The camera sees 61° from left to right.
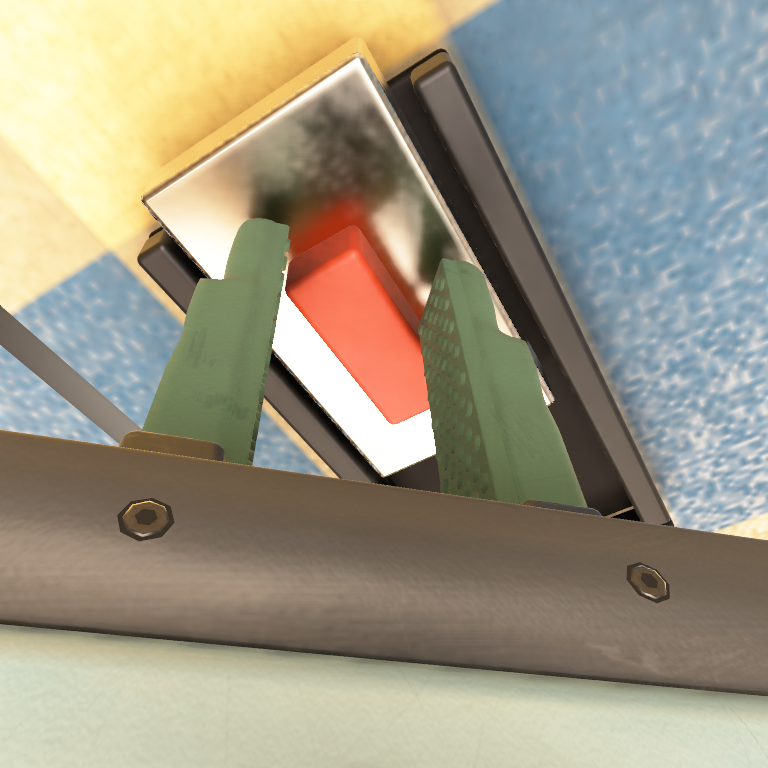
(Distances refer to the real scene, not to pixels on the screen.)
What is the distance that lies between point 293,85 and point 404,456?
0.11 meters

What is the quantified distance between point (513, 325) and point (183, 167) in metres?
0.09

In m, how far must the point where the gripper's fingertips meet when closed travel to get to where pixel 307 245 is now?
0.02

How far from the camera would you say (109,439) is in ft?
0.71

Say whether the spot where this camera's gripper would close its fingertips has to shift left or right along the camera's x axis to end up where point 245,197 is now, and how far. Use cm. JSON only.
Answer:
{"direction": "left", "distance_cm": 2.5}

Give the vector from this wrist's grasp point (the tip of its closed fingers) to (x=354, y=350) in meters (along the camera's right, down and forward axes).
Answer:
(-0.001, 0.016, 0.006)

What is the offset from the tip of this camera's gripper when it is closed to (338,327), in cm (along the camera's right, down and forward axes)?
(-0.5, 1.1, 0.1)

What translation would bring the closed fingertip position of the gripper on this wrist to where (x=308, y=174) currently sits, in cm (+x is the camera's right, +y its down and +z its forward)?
(-1.1, -2.2, -0.6)

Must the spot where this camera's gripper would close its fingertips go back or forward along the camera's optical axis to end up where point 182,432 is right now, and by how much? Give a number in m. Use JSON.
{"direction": "back", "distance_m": 0.066}

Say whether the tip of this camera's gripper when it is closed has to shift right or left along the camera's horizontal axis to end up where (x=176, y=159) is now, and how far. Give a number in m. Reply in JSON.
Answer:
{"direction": "left", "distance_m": 0.043}

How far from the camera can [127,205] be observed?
0.17 metres

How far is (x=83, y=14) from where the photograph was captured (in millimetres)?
141

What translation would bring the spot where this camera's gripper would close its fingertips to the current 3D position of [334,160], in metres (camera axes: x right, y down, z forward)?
(-0.005, -0.025, -0.008)

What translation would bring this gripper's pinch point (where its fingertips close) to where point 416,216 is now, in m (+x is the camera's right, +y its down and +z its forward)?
(0.014, -0.015, 0.001)

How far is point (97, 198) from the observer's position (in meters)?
0.17

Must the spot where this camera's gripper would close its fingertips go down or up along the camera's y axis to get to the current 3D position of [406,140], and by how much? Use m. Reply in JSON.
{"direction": "up", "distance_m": 0.028}

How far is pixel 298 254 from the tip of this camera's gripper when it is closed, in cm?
1.7

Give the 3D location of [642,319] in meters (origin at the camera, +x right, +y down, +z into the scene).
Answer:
(0.079, -0.020, 0.197)

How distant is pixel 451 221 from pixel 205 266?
60 mm

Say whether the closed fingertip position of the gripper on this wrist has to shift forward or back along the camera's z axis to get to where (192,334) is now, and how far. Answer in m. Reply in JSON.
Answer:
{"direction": "back", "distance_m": 0.049}
